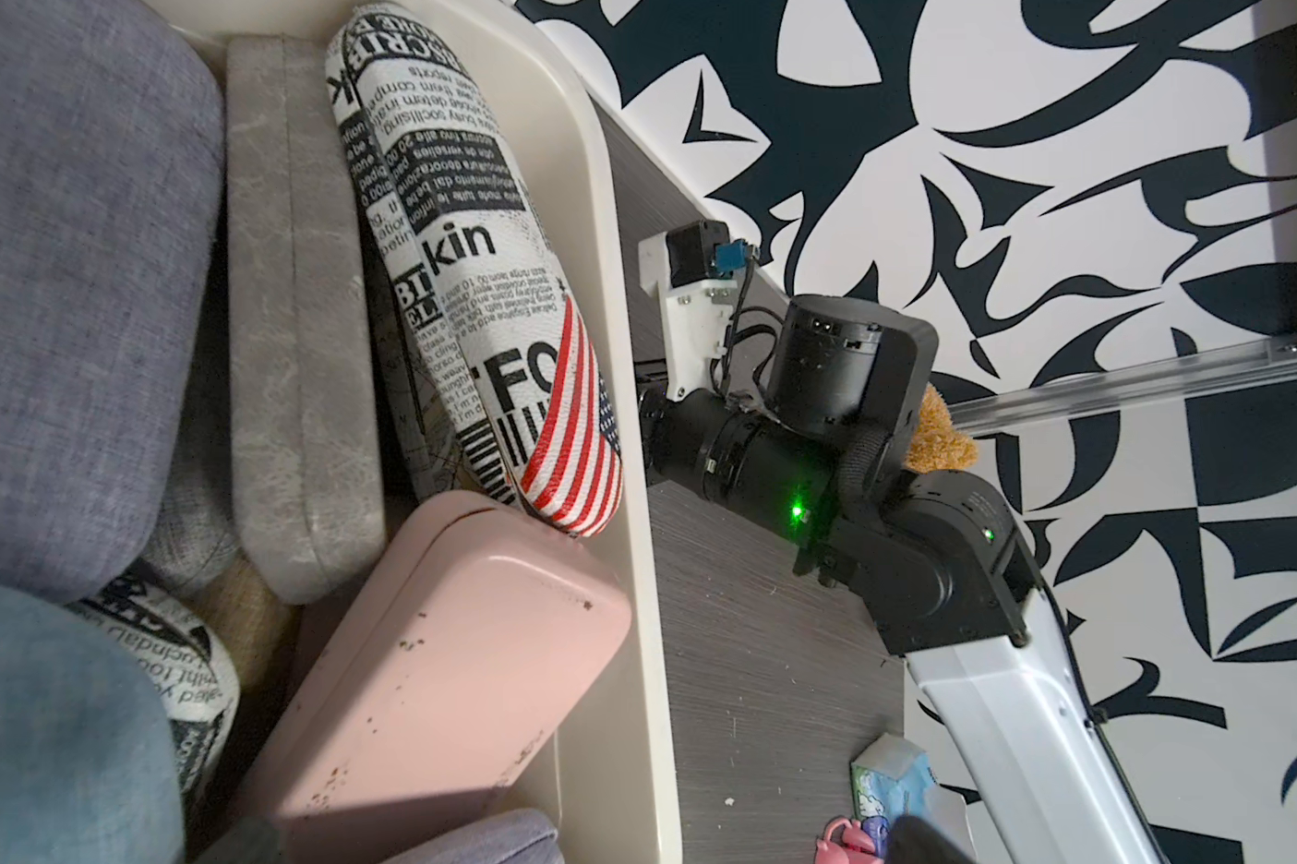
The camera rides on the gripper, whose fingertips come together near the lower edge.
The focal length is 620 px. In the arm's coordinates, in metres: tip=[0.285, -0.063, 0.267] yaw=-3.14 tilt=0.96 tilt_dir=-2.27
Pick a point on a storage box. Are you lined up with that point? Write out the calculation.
Storage box: at (598, 779)
Going straight down, the gripper lands at: (339, 773)
Error right in the image ~ 0.109 m
Error up in the image ~ -0.017 m
Image right, in the arm's axes = (cos(yaw), sin(yaw)) = (cos(-3.14), sin(-3.14)) = (-1.000, -0.002)
Image up, in the arm's axes = (-sin(yaw), cos(yaw)) = (0.002, -1.000)
Move = error right * image right + error up * image up = 0.109 * (-1.000, -0.002) + (-0.017) * (0.002, -1.000) = (-0.109, 0.017) m
New position = tip + move = (0.285, -0.063) + (-0.109, 0.017) = (0.176, -0.046) m
Distance to move = sqrt((-0.109)**2 + 0.017**2) = 0.110 m
Lined up (within 0.02 m)? 0.110 >= 0.02, so no
